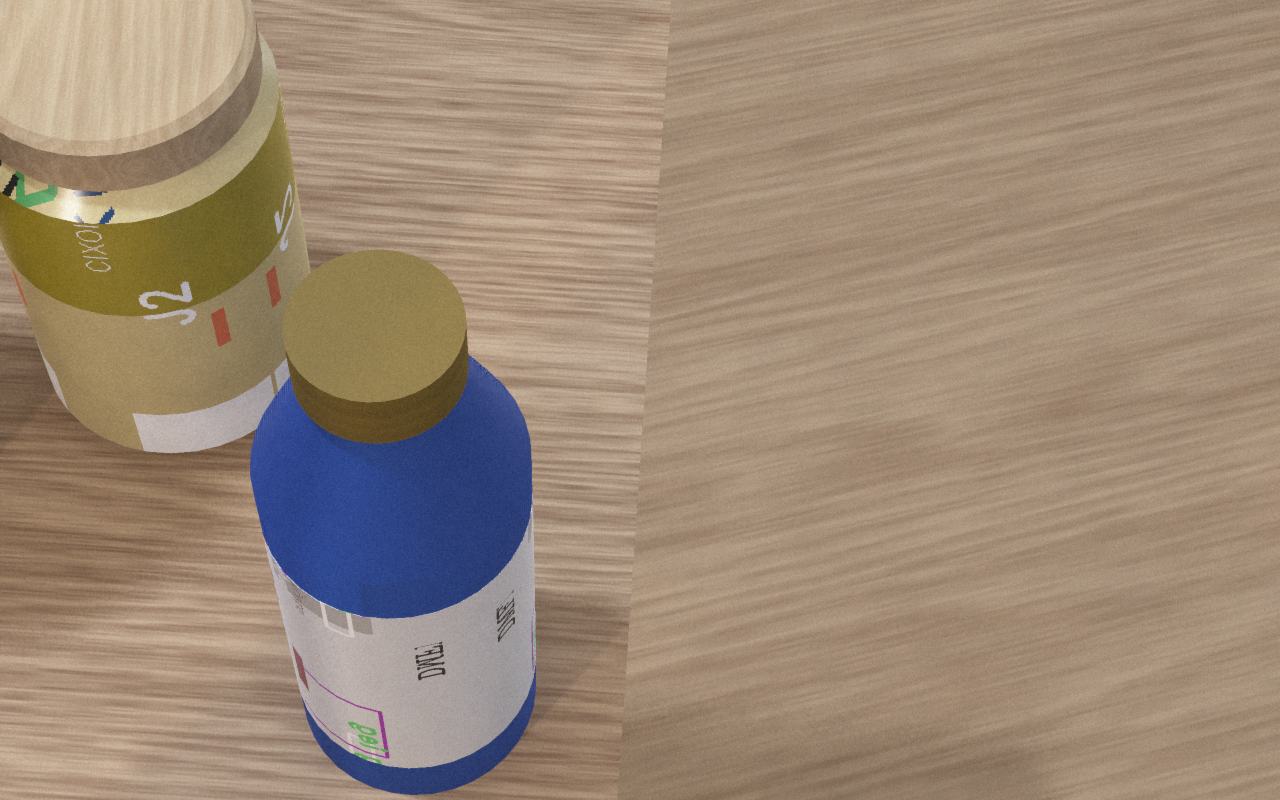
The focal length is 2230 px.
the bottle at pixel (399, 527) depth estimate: 15.0 in
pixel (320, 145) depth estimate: 22.1 in
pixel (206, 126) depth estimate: 16.7 in
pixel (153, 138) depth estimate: 16.5 in
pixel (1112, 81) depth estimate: 60.7 in
